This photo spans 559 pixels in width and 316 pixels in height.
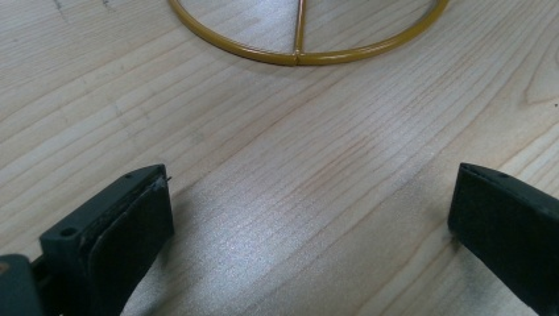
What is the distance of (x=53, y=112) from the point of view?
11.9cm

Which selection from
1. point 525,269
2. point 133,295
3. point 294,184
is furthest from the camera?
point 294,184

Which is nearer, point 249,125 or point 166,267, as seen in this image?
point 166,267

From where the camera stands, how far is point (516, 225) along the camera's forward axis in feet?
0.20

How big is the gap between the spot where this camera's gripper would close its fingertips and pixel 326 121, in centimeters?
2.4

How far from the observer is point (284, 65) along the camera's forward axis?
0.422 ft

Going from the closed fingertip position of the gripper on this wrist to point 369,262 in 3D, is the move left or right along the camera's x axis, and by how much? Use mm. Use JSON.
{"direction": "right", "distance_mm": 19}

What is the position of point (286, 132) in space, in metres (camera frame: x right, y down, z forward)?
(0.003, -0.010, 0.114)

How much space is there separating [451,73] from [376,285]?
98mm

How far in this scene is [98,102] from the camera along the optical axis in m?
0.12

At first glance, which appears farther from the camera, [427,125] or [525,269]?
[427,125]

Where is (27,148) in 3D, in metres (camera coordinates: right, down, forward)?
(-0.100, -0.004, 0.112)

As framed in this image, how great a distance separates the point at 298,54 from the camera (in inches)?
4.99

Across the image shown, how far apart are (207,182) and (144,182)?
33mm

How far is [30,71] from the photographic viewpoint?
0.13 meters

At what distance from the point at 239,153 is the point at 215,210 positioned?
0.076 ft

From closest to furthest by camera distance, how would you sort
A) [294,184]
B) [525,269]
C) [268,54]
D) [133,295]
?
[525,269] < [133,295] < [294,184] < [268,54]

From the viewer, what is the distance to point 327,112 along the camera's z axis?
0.12 meters

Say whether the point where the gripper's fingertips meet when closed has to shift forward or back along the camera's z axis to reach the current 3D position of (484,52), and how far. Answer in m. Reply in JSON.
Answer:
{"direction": "forward", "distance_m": 0.018}

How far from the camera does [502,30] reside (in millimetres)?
138

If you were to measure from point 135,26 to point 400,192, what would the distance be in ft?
0.47

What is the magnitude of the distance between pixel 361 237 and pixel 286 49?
0.292ft

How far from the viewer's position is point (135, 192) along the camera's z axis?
2.71 inches

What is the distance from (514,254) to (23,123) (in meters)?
0.17

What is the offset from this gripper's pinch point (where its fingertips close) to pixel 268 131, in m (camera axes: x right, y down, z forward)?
(-0.014, -0.018, 0.001)

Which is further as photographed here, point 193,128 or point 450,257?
point 193,128

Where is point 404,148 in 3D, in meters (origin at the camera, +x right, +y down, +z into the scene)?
(0.048, -0.004, 0.110)
